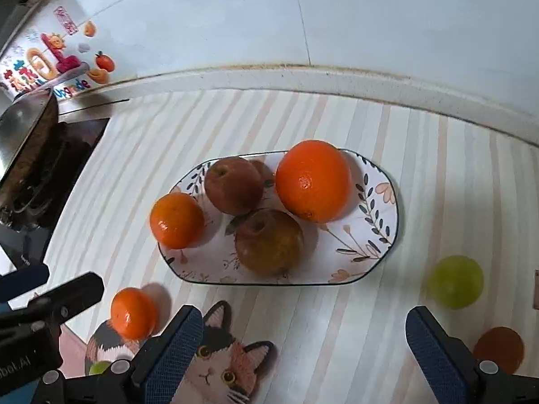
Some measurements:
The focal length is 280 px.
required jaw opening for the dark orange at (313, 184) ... 7.3 cm.
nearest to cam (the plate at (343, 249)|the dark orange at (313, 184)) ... The dark orange.
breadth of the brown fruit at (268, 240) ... 6.3 cm.
